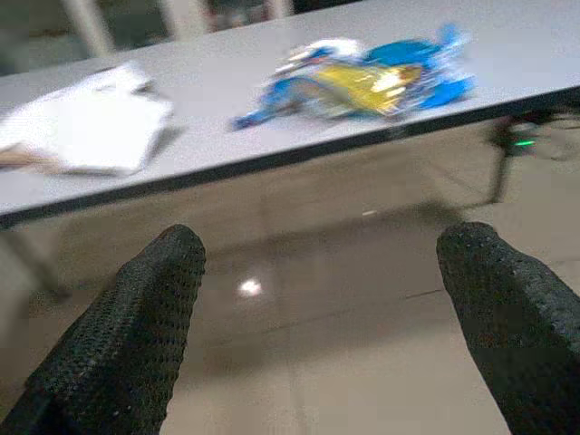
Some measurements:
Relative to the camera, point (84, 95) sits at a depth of 0.418 m.
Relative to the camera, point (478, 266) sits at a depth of 0.081 m.
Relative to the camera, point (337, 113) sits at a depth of 0.370 m.
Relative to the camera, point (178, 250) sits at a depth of 0.086 m.
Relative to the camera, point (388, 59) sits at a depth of 0.434 m.
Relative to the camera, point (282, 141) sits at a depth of 0.360 m.
